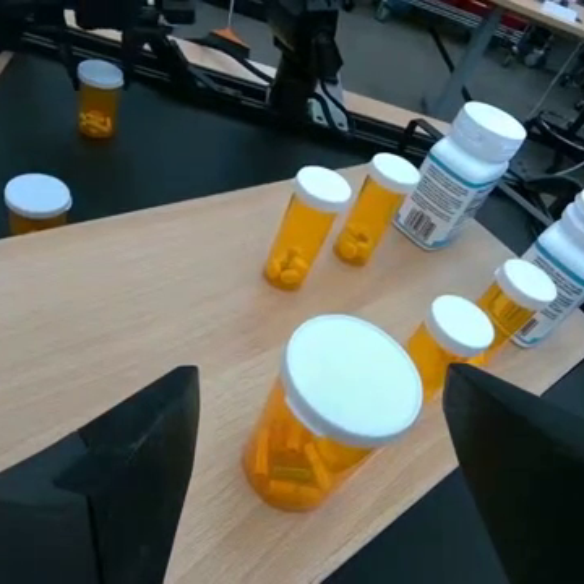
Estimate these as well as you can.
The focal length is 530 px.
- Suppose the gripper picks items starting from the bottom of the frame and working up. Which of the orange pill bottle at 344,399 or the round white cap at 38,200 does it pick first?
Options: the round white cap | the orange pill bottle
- the orange pill bottle
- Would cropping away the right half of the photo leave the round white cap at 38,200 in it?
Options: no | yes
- yes
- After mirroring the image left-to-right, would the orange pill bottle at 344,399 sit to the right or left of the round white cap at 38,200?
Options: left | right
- left
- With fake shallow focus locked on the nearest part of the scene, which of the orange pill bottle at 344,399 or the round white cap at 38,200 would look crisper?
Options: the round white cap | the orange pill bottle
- the orange pill bottle
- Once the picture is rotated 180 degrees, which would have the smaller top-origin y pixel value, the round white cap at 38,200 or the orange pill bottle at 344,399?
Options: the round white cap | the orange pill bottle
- the orange pill bottle
